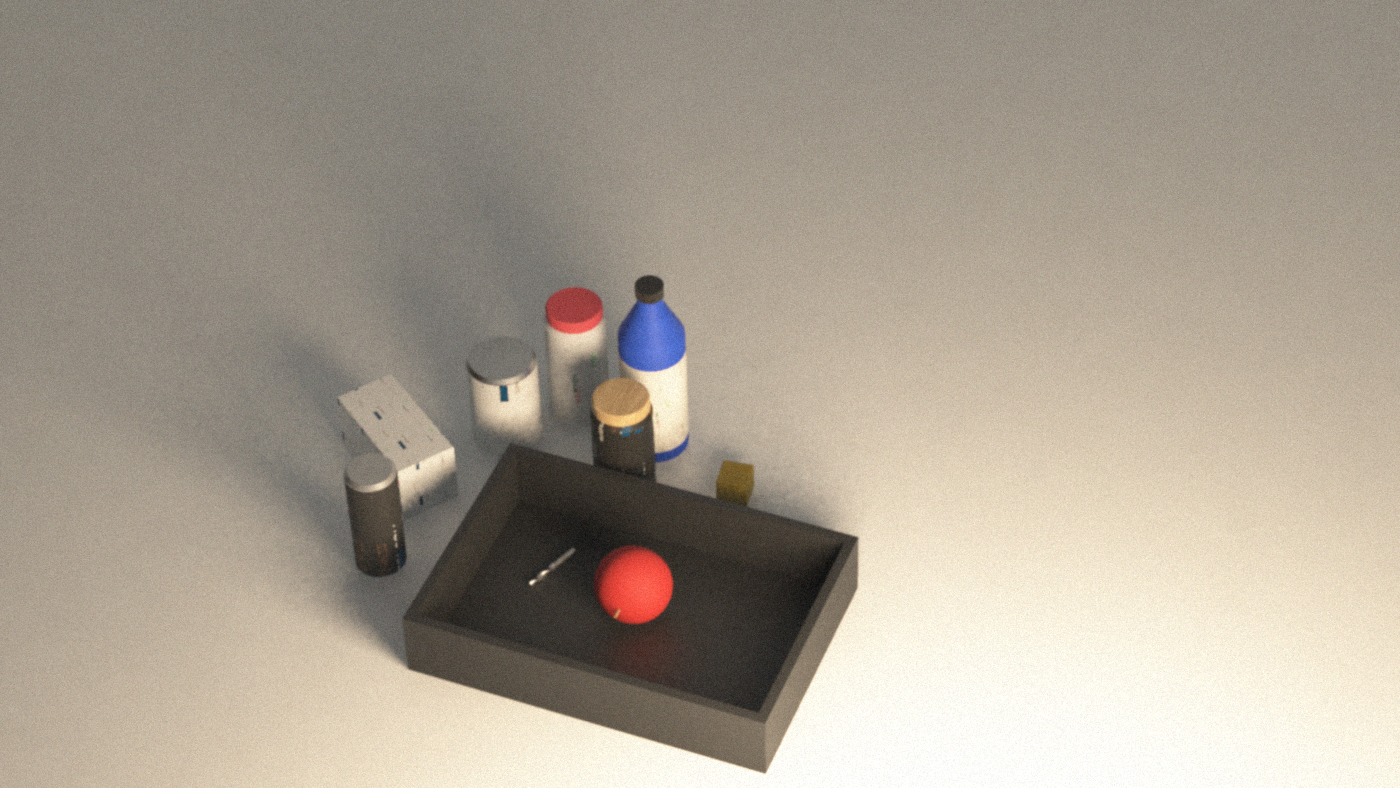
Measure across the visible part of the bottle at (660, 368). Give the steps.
Real size ≈ 6.9 cm
Edge pixels: (619, 370), (686, 367)
Size in the image = sqrt((686 - 619)^2 + (370 - 367)^2) = 67 px
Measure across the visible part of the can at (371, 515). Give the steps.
Real size ≈ 5.3 cm
Edge pixels: (349, 518), (401, 512)
Size in the image = sqrt((401 - 349)^2 + (518 - 512)^2) = 52 px
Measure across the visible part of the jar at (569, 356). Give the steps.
Real size ≈ 6.4 cm
Edge pixels: (546, 358), (607, 355)
Size in the image = sqrt((607 - 546)^2 + (358 - 355)^2) = 61 px
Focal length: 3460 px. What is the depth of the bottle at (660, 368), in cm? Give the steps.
Depth = focal length * real size / size in the image = 3460 * 6.9 / 67 = 356.3 cm
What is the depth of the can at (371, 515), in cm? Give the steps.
Depth = focal length * real size / size in the image = 3460 * 5.3 / 52 = 352.7 cm
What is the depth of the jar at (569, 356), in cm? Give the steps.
Depth = focal length * real size / size in the image = 3460 * 6.4 / 61 = 363.0 cm
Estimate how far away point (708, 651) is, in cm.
343.4
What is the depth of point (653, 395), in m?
3.56
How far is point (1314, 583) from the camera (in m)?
3.49
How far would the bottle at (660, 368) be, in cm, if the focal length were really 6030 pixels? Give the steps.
Depth = focal length * real size / size in the image = 6030 * 6.9 / 67 = 621.0 cm
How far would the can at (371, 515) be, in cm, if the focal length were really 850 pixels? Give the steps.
Depth = focal length * real size / size in the image = 850 * 5.3 / 52 = 86.6 cm
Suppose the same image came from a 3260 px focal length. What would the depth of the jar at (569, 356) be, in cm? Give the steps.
Depth = focal length * real size / size in the image = 3260 * 6.4 / 61 = 342.0 cm
